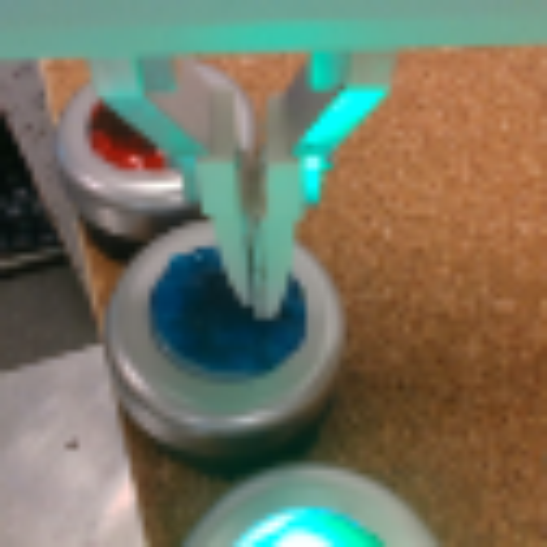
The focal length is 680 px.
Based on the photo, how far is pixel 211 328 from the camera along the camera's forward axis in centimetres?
17.9

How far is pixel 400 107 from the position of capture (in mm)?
283

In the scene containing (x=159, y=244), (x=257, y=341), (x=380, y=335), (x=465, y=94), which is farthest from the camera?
(x=465, y=94)

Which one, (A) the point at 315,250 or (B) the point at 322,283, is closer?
(B) the point at 322,283

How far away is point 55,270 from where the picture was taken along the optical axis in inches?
59.61

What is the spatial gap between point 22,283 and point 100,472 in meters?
0.986

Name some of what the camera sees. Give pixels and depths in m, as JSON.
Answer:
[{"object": "red button", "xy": [133, 146], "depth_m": 0.221}, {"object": "blue button", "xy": [218, 315], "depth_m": 0.181}]

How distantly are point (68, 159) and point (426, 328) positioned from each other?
128 mm

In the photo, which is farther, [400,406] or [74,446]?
[74,446]

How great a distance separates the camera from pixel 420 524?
161mm

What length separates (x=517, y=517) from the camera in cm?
19.3

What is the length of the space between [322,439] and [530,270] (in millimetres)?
95

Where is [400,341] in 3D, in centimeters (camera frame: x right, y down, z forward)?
(3.9, 2.2, 22.4)

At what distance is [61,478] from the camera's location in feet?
1.983

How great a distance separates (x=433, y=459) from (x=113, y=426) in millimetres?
481

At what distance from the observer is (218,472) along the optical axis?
0.651 feet

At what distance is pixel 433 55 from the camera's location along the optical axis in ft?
0.984

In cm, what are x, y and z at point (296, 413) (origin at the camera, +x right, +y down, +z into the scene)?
(0.4, 3.7, 18.0)
